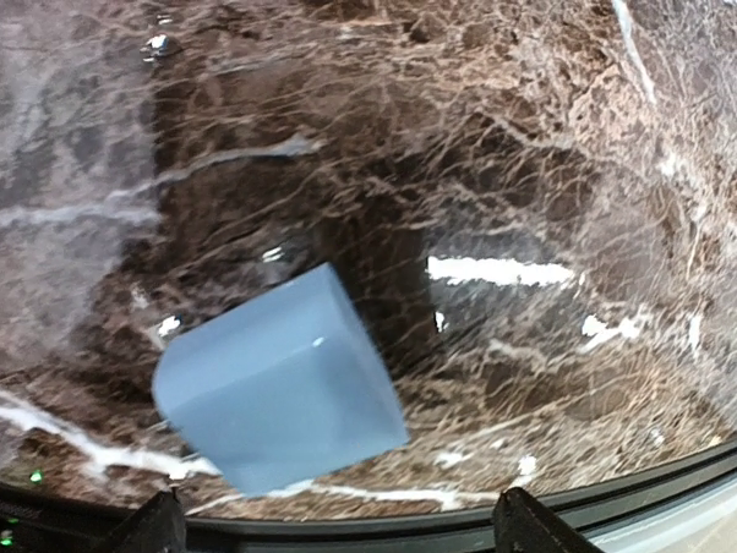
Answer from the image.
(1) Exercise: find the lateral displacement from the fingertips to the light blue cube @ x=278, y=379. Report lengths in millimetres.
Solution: left: 13 mm
